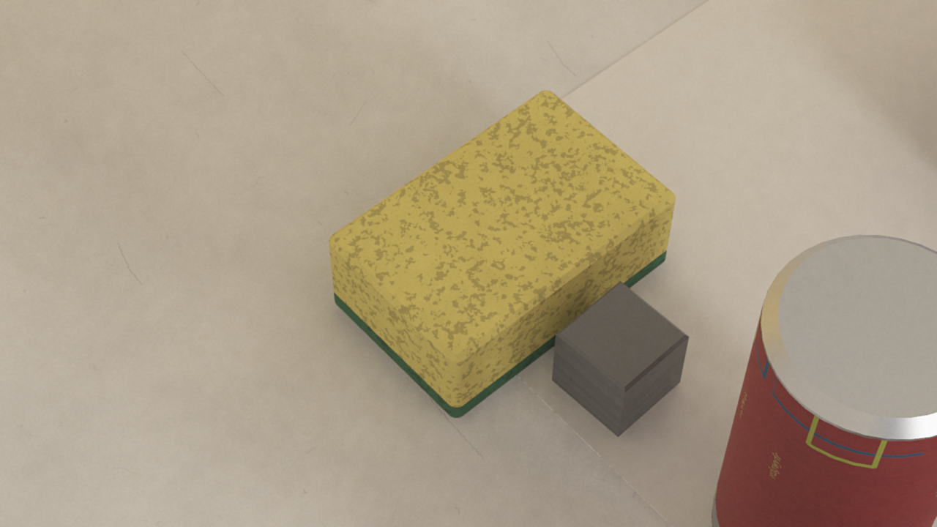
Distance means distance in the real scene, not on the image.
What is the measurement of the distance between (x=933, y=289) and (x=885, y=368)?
3.0 cm

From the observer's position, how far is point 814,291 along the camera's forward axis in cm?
48.2

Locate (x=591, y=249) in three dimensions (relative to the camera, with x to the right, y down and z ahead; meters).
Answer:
(0.041, -0.005, 0.593)

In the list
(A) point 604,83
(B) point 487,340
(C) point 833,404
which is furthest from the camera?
(A) point 604,83

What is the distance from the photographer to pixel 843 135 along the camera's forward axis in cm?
67.2

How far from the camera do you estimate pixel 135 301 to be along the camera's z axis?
2.057 feet

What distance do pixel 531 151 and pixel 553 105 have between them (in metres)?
0.02

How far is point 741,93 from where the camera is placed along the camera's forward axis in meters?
0.68

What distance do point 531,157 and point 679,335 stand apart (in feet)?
0.28

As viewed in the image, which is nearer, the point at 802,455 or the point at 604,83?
the point at 802,455

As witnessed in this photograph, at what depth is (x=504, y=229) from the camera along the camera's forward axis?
1.962ft

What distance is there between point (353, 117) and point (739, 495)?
0.754 feet

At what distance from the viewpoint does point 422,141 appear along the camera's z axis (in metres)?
0.67

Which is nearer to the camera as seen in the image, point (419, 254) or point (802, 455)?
point (802, 455)

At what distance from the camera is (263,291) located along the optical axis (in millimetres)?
630

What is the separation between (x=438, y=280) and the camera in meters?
0.59

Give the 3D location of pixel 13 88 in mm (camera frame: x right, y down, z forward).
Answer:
(-175, -67, 684)
